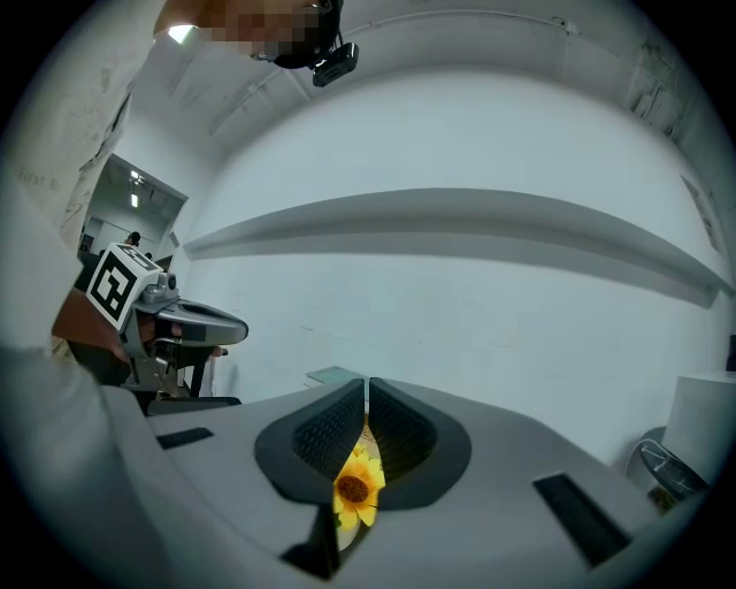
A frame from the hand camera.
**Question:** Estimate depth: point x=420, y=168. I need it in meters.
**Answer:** 0.488 m.

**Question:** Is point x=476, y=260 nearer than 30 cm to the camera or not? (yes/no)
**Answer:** No.

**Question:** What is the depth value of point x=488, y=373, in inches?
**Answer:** 17.3 in.

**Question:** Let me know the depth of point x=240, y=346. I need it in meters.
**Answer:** 0.861 m.

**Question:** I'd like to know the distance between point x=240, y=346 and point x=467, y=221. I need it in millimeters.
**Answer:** 1275 mm.

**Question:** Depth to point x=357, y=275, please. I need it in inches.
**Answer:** 26.4 in.

